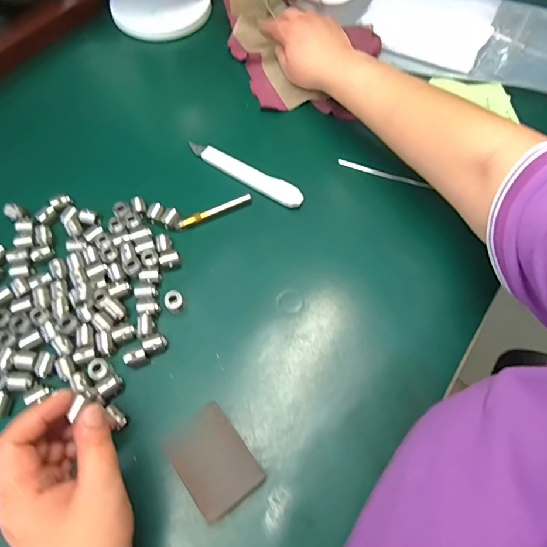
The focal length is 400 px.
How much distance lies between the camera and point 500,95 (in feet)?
1.527

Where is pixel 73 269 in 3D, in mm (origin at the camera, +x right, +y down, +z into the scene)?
(-186, -4, 369)

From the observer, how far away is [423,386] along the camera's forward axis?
334 mm

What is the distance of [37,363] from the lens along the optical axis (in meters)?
0.330

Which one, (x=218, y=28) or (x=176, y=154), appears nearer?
(x=176, y=154)

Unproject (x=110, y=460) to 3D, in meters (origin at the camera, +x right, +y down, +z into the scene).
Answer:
(-0.102, 0.117, 0.249)

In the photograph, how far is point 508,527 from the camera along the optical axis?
204mm

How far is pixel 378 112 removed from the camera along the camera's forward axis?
0.390 metres

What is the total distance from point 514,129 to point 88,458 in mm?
385

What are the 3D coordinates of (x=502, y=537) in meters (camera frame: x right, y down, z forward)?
(0.117, 0.135, 0.203)

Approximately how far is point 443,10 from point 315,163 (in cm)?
29.5

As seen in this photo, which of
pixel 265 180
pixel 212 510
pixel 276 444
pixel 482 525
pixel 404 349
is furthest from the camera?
pixel 265 180

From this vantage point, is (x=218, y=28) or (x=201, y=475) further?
(x=218, y=28)

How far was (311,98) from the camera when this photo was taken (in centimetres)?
48.1

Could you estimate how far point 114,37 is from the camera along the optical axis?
544 mm

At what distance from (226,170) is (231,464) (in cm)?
29.0

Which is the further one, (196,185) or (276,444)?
(196,185)

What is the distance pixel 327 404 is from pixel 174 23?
0.528m

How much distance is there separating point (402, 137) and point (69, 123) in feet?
1.354

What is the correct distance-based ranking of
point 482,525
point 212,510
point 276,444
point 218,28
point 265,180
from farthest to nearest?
point 218,28 → point 265,180 → point 276,444 → point 212,510 → point 482,525

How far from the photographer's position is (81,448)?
24.5cm

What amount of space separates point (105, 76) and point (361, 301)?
1.485 ft

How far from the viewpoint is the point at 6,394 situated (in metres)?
0.321
